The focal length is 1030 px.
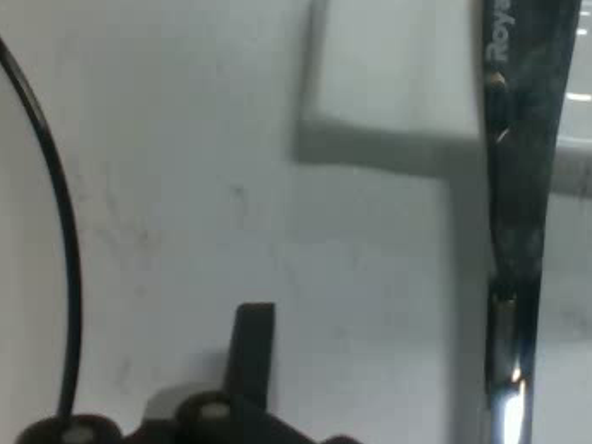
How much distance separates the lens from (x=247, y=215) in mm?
207

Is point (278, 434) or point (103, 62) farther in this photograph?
point (103, 62)

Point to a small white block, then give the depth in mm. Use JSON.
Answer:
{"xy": [395, 62], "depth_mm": 192}

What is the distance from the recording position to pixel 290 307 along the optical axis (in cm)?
20.7

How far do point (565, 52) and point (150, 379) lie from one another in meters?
0.101

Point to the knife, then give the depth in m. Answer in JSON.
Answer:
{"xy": [532, 45], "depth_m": 0.188}

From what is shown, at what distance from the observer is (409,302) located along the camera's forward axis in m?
0.207

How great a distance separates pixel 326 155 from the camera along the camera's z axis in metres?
0.207

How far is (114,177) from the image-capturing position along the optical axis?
0.206 metres

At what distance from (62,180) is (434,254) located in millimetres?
75

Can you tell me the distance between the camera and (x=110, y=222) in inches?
8.13

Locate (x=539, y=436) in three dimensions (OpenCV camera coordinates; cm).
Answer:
(4.8, 4.2, 20.7)

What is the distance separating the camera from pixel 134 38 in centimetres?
20.6

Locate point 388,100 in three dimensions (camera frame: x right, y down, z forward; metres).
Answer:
(0.017, -0.023, 0.192)

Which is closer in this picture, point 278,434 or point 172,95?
point 278,434

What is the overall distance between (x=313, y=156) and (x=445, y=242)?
3.1cm

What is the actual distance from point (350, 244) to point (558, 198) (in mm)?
43

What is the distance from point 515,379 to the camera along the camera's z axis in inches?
8.02
